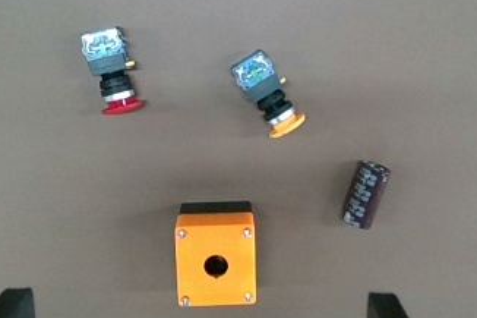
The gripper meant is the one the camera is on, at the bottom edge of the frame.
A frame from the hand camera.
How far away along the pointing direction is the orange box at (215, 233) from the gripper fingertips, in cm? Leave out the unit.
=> 33.9
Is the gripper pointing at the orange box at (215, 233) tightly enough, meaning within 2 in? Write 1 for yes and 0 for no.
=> 0
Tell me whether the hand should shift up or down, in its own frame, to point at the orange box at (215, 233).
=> down
